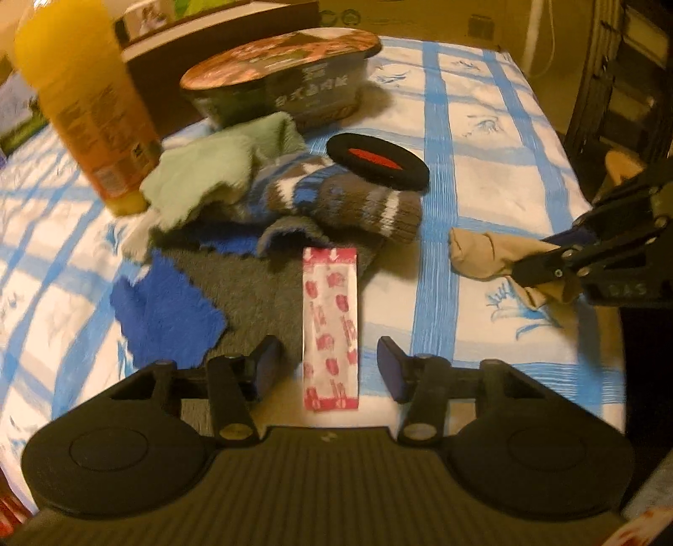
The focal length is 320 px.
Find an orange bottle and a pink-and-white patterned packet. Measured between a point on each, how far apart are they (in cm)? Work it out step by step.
Orange bottle: pixel (120, 141), depth ≈ 21.0 cm
Pink-and-white patterned packet: pixel (330, 279), depth ≈ 17.1 cm
Gap in the image plane ≈ 21.2 cm
Depth gap = 21.0 − 17.1 = 3.9 cm
Distance = √(gap in the image plane² + depth gap²) = √(21.2² + 3.9²) = 21.6 cm
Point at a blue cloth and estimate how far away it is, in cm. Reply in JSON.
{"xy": [164, 315], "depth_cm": 18.0}
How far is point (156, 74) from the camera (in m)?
0.264
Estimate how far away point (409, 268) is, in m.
0.207
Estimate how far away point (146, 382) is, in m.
0.079
